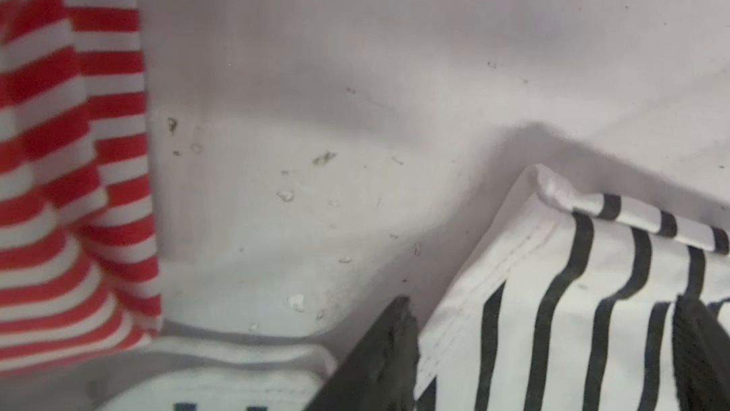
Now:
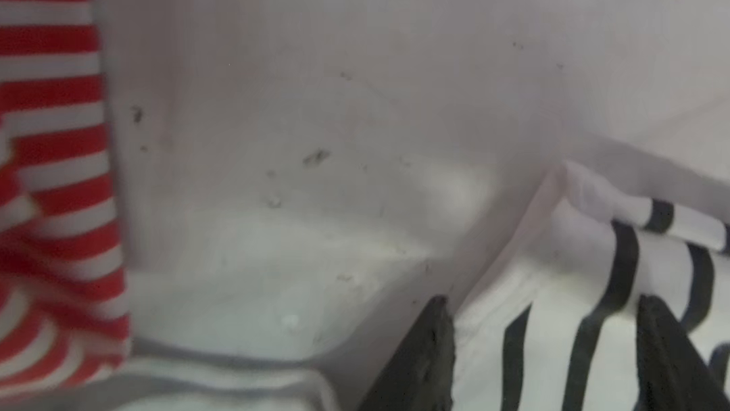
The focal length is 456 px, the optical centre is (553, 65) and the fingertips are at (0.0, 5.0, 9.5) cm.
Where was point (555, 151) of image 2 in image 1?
[524, 152]
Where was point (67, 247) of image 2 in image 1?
[116, 235]
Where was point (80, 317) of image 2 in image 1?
[125, 294]
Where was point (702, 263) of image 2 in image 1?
[642, 243]
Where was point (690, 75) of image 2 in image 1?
[629, 85]
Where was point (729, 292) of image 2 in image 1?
[663, 264]
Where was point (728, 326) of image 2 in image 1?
[662, 290]
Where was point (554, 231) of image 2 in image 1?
[525, 220]
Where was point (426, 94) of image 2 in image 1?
[416, 102]
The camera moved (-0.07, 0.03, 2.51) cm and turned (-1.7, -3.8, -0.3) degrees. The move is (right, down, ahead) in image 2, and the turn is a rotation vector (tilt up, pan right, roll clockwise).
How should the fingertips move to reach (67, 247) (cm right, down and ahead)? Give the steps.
In image 1: (116, 235)
Lens distortion: small
Corrected for the turn = (116, 235) rotated by (1.7, 3.8, 0.3) degrees = (174, 208)
Disparity in x = 174 - 67 = 107 px
Pixels from centre = 174 - 553 = -379 px
Depth = (focal length · move right - pixels from centre · move ahead) / disparity = (456 · (-0.07) - (-379) · 2.51) / 107 = (-31.92 - (-951.29)) / 107 = 919.37 / 107 = 8.6 cm
Right of the camera ≈ -9.2 cm
Down from the camera ≈ 3.2 cm
Offset = (right, down, depth) - fingertips = (-9.2, 3.2, 8.6) - (0.0, 5.0, 9.5) = (-9.2, -1.8, -0.9) cm
Would closing now pinch that exact spot? no
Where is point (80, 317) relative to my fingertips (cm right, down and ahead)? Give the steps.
In image 1: (125, 294)
Lens distortion: small
Corrected for the turn = (125, 294) rotated by (1.7, 3.8, 0.3) degrees = (183, 263)
Disparity in x = 183 - 80 = 103 px
Pixels from centre = 183 - 553 = -370 px
Depth = (focal length · move right - pixels from centre · move ahead) / disparity = (456 · (-0.07) - (-370) · 2.51) / 103 = (-31.92 - (-928.7)) / 103 = 896.78 / 103 = 8.7 cm
Right of the camera ≈ -9.1 cm
Down from the camera ≈ 4.5 cm
Offset = (right, down, depth) - fingertips = (-9.1, 4.5, 8.7) - (0.0, 5.0, 9.5) = (-9.1, -0.5, -0.8) cm
Would closing now pinch that exact spot? no
